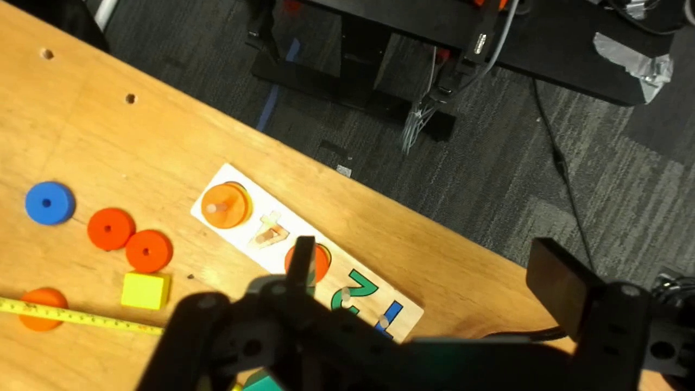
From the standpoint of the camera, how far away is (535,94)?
122.4cm

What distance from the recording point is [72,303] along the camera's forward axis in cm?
35.2

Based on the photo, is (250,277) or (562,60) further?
(562,60)

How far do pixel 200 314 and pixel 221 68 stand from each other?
4.026 feet

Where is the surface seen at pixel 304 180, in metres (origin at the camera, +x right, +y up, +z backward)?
(-0.039, 0.016, -0.351)

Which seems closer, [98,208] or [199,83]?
[98,208]

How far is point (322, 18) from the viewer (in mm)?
1207

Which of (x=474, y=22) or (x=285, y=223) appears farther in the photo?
(x=474, y=22)

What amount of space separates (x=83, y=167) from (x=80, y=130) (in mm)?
32

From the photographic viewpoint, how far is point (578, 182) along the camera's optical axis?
4.059ft

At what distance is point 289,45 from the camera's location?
3.966ft

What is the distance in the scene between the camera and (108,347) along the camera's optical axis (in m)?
0.35

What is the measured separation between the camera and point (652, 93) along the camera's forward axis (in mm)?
400

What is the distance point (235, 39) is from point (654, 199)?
138.2 cm

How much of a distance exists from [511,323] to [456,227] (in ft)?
2.94

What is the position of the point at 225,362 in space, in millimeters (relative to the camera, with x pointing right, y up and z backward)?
(-34, -45, -108)

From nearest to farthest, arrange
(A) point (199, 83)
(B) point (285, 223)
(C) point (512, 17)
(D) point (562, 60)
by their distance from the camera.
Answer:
(B) point (285, 223)
(C) point (512, 17)
(D) point (562, 60)
(A) point (199, 83)

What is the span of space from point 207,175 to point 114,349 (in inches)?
6.94

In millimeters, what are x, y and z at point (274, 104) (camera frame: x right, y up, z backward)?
(-227, 282, -1208)

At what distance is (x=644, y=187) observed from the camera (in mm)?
1244

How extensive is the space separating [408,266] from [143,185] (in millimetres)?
244

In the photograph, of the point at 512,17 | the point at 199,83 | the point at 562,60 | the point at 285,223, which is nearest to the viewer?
the point at 285,223

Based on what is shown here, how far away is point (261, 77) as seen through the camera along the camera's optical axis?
116.4cm
